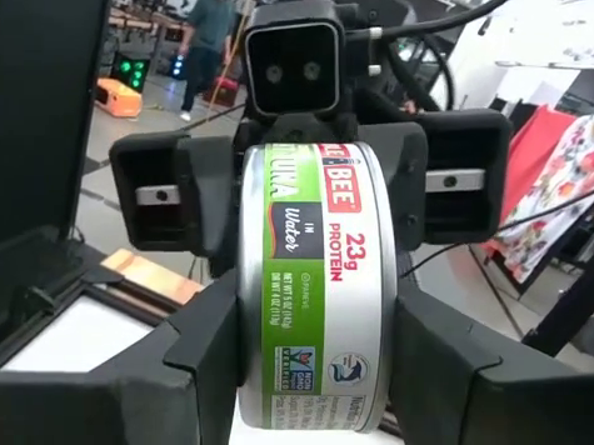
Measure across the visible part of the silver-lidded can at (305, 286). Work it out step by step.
Real size ≈ 3.4 cm
Opposite edges: (238, 286), (395, 286)
Size in pixels = 395 − 238 = 157 px
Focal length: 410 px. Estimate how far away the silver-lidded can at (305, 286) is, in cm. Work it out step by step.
Distance from the camera = focal length × real size ÷ size in pixels = 410 × 3.4 ÷ 157 = 8.9 cm
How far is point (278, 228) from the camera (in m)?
0.09
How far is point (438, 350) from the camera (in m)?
0.07
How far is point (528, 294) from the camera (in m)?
4.38
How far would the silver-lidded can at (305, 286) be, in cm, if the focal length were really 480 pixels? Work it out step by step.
Distance from the camera = focal length × real size ÷ size in pixels = 480 × 3.4 ÷ 157 = 10.4 cm
